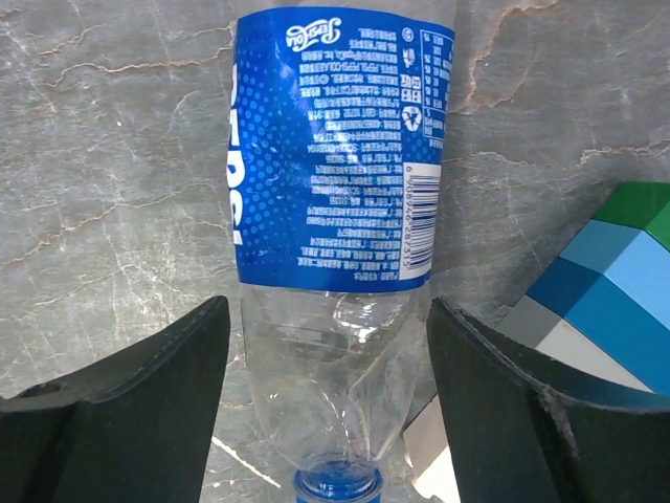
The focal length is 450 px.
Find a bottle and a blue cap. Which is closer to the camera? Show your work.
Bottle: pixel (342, 68), depth ≈ 11.8 cm
Blue cap: pixel (336, 482), depth ≈ 15.4 cm
Depths: 11.8 < 15.4
Closer: bottle
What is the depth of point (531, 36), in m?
0.166
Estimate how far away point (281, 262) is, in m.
0.130
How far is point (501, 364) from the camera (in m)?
0.089
